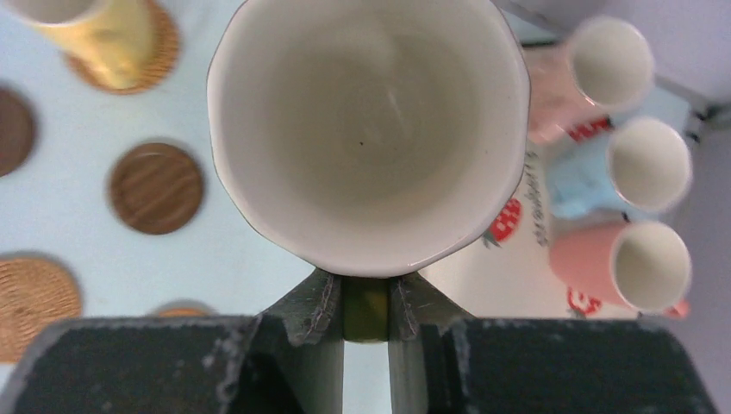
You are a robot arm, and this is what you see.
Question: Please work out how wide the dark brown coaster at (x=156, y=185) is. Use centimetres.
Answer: 8.7 centimetres.

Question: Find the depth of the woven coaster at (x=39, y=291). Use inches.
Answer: 13.4 inches.

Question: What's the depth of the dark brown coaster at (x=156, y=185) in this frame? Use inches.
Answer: 14.2 inches.

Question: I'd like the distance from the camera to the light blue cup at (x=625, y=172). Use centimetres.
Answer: 36.5 centimetres.

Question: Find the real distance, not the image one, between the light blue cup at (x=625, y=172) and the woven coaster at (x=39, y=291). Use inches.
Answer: 22.5 inches.

